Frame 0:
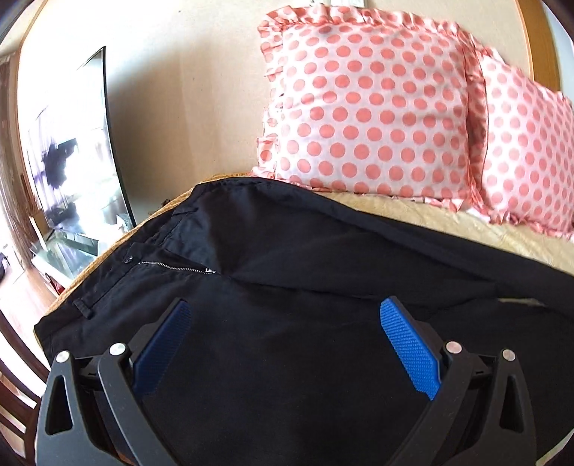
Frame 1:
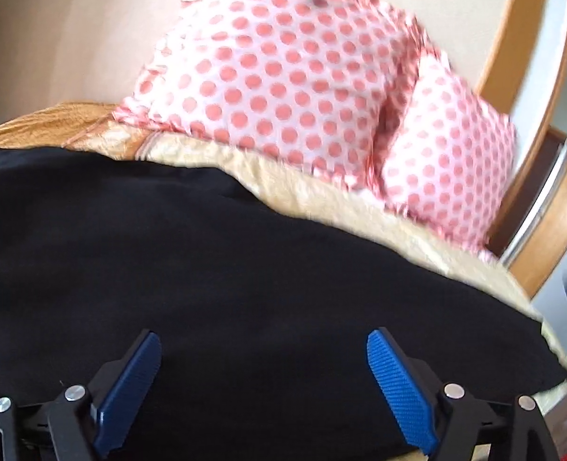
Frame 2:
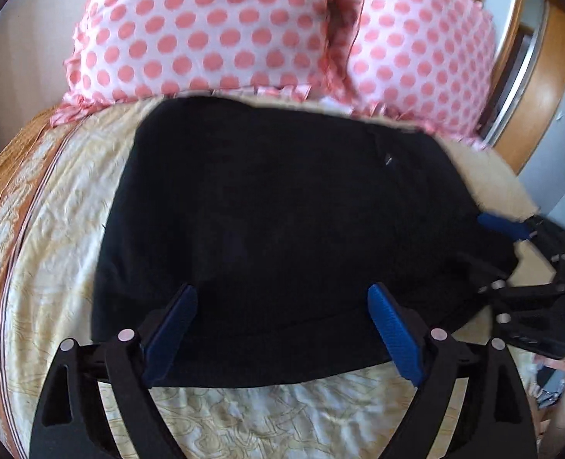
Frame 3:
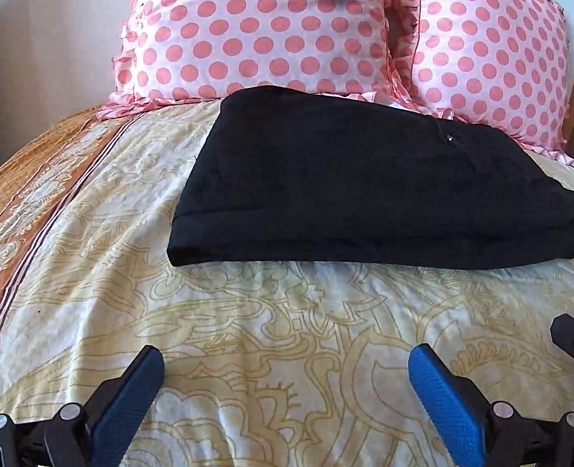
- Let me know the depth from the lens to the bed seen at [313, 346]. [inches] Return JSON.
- {"result_in": 4.7}
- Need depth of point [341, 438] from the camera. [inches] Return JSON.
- {"result_in": 3.5}
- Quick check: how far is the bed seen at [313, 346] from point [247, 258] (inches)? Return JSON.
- {"result_in": 2.2}
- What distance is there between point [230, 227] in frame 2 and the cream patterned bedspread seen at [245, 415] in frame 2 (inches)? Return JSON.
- {"result_in": 4.2}
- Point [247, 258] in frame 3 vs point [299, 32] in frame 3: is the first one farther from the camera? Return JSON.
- {"result": false}
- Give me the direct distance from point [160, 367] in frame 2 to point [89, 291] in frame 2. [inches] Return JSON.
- {"result_in": 3.7}
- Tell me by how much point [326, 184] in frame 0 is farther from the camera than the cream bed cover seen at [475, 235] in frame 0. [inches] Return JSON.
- {"result_in": 6.0}
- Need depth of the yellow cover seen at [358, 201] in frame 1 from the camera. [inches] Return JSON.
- {"result_in": 18.9}
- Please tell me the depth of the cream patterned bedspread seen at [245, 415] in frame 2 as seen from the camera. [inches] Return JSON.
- {"result_in": 3.6}
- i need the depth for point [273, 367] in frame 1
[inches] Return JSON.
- {"result_in": 5.1}
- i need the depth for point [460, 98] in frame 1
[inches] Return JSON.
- {"result_in": 19.9}
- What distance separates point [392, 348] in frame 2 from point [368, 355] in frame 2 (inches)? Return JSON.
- {"result_in": 1.4}
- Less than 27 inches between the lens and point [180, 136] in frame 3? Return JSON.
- {"result": true}
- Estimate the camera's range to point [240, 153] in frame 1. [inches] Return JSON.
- {"result_in": 17.7}
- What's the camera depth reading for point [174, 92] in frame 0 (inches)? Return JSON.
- {"result_in": 21.3}
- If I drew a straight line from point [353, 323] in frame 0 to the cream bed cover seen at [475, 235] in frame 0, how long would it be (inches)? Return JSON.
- {"result_in": 11.3}
